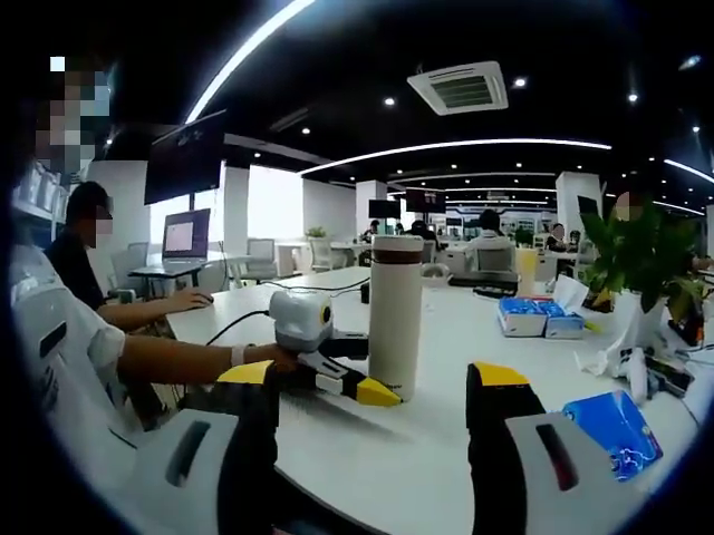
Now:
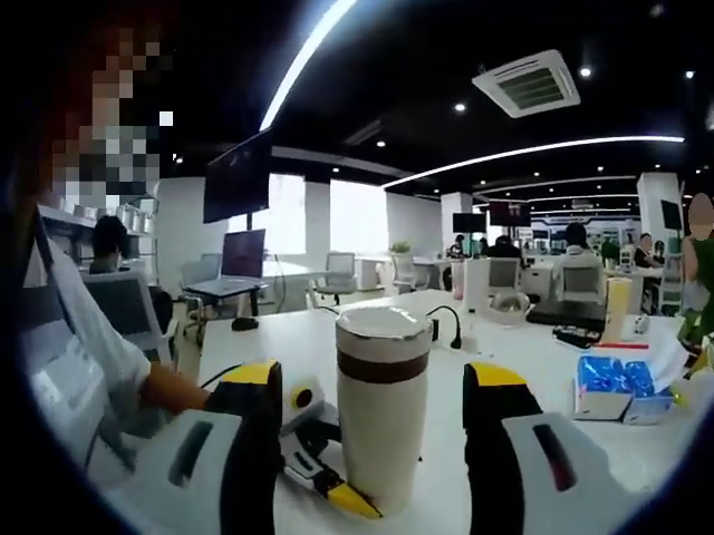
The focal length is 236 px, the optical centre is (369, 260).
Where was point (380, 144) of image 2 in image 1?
[305, 131]
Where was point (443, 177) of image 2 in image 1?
[361, 165]
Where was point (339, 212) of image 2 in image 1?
[257, 198]
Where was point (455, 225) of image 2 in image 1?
[371, 211]
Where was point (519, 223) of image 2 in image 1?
[434, 210]
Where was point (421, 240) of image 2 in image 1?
[335, 225]
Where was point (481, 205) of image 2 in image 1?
[395, 193]
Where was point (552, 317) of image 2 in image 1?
[471, 281]
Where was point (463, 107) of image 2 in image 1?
[393, 102]
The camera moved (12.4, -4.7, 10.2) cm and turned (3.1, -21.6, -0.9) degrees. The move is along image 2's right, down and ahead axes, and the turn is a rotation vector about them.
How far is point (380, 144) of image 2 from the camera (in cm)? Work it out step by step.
Match in image 1: (305, 131)
Lens distortion: too large to triangulate
Depth ≈ 410.3 cm
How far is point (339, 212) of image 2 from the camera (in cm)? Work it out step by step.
Match in image 1: (257, 198)
Lens distortion: too large to triangulate
Depth ≈ 537.3 cm
